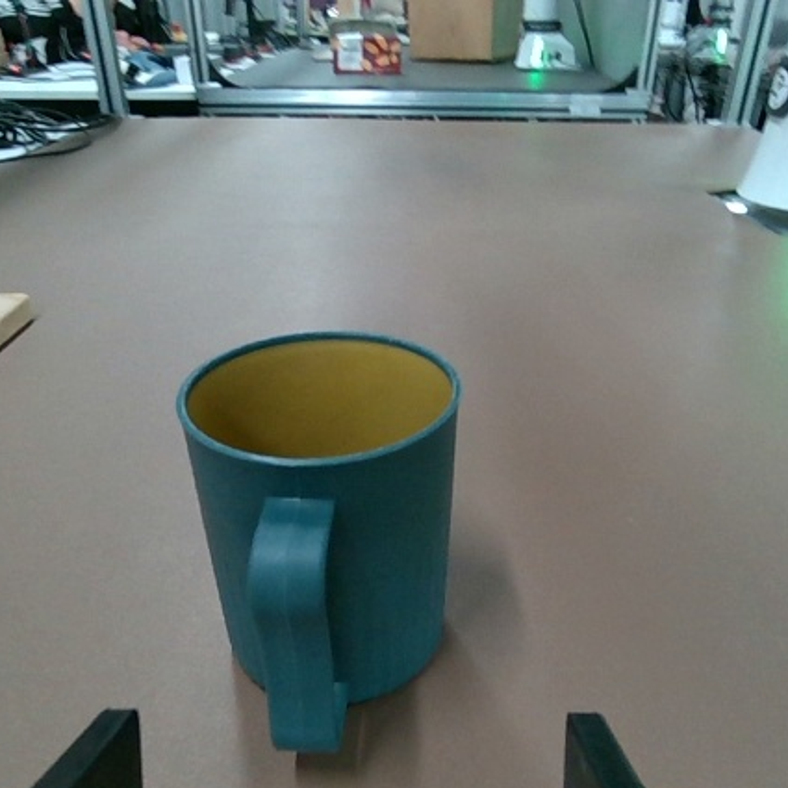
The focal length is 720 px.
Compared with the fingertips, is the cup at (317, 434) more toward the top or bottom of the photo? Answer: top
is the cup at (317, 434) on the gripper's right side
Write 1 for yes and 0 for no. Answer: 0
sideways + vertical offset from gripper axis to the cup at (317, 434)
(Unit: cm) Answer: left 1.9 cm, up 6.1 cm
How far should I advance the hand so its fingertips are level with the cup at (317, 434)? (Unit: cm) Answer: 9.2 cm
